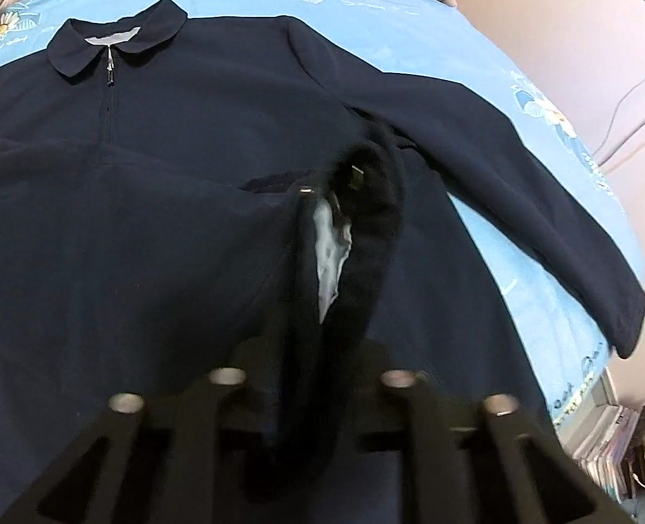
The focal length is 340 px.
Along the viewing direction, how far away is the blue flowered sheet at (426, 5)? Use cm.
Around 53.4 cm.
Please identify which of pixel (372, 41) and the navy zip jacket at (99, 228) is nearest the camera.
That's the navy zip jacket at (99, 228).
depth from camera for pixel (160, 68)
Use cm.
Close to 25.4 cm.
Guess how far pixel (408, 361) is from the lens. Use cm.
19.6 cm or so.
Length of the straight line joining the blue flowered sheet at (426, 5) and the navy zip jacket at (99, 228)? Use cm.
Roughly 73.5 cm.
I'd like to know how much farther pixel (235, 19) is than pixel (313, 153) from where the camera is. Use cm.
7.1 cm, approximately.
